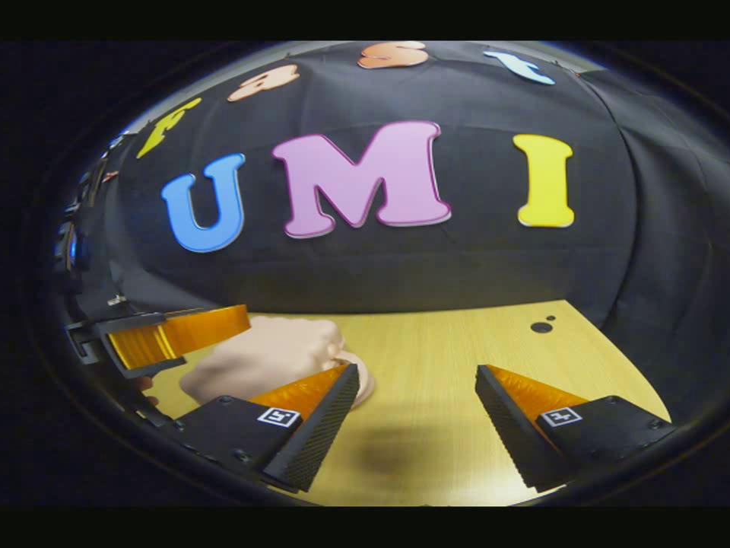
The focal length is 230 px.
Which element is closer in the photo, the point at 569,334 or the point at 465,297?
the point at 569,334

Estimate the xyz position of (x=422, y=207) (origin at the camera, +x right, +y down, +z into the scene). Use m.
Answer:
(0.110, -0.154, 0.438)

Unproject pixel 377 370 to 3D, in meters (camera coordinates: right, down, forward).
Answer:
(0.018, 0.208, 0.408)

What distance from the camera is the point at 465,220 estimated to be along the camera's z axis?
1.447ft

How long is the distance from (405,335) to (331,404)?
43.2 centimetres

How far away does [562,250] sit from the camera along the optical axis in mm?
421

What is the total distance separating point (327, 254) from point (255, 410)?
0.478m

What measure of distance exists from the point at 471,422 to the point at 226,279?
0.762 m

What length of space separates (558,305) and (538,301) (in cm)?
6.7

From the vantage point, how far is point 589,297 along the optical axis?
465mm

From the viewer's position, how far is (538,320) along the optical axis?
17.26 inches

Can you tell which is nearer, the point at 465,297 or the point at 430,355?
the point at 430,355

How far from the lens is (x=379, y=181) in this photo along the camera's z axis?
418mm

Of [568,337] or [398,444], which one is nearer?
[398,444]

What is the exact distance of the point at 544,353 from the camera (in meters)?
0.331

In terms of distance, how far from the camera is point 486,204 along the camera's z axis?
0.412 meters

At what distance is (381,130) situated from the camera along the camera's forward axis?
359mm

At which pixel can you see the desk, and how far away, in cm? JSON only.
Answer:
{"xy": [441, 380], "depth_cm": 34.9}
